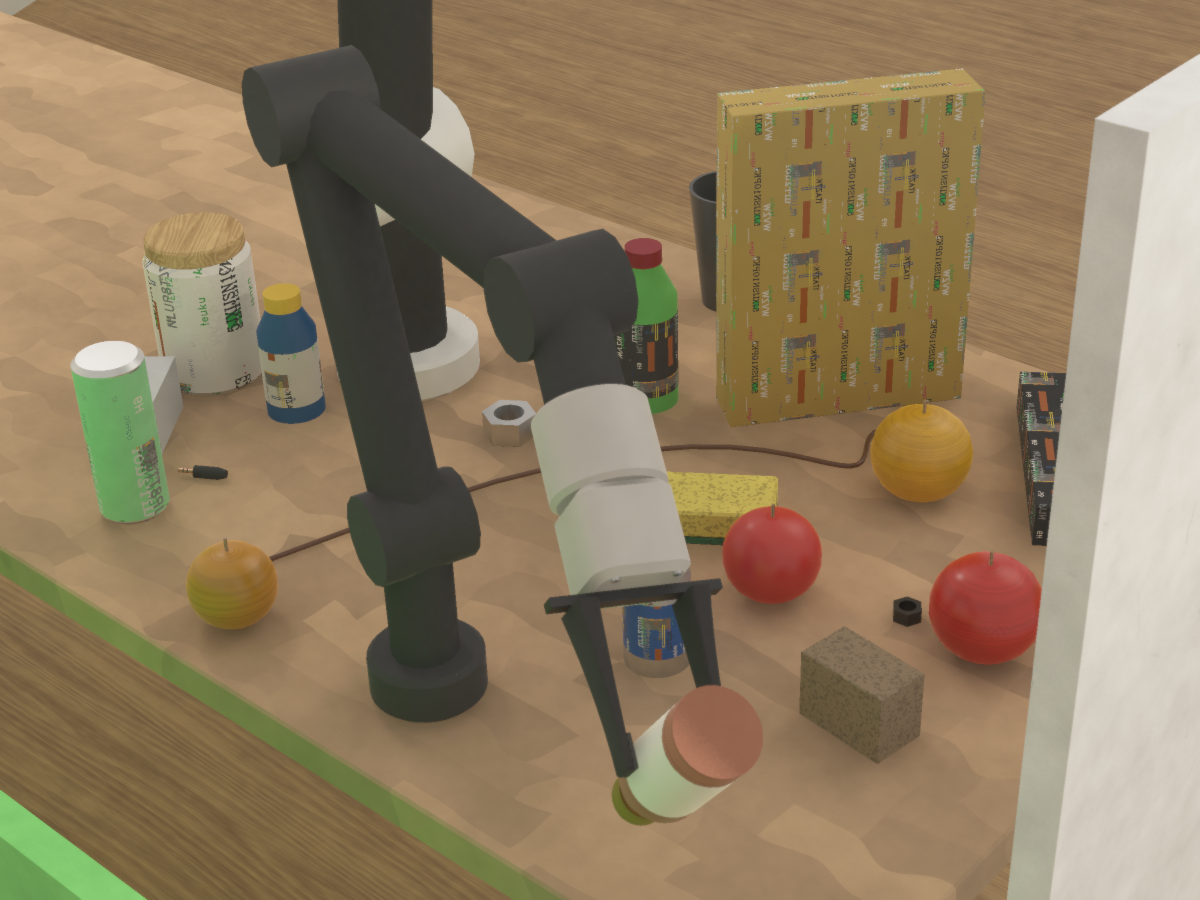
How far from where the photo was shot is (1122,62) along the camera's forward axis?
418.0 centimetres

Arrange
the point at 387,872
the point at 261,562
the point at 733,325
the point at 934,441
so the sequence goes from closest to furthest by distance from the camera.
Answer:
the point at 261,562 → the point at 934,441 → the point at 733,325 → the point at 387,872

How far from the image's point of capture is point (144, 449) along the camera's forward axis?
4.669 feet

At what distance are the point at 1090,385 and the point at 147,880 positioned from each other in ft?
5.49

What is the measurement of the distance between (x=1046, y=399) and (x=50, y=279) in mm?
933

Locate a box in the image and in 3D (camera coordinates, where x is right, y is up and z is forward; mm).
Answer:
(845,244), at (190, 159, 1477)

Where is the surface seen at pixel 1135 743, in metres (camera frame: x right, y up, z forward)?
(0.236, -0.129, 0.841)

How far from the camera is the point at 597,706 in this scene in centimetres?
96.3

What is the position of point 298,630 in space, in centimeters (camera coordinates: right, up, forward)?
(-21.0, -12.6, 133.2)

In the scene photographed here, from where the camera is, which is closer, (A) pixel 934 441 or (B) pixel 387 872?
(A) pixel 934 441

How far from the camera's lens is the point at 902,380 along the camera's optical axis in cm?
155.2

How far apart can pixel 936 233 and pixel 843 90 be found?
13.7 centimetres

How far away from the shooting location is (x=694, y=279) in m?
1.77

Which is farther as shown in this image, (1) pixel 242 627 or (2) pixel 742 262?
(2) pixel 742 262

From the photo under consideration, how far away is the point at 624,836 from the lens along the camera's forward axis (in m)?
1.15

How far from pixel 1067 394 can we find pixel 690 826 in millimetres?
527

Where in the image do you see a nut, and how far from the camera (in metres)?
[508, 423], 1.522 metres

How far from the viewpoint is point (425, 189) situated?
42.30 inches

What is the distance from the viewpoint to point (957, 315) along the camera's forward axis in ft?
5.02
